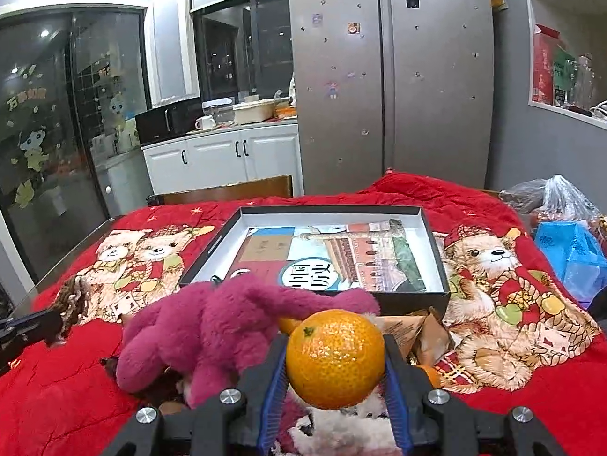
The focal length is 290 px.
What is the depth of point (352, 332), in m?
0.101
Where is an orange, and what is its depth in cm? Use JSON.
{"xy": [334, 350], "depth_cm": 9.5}
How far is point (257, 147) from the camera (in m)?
1.680
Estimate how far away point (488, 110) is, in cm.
102.2
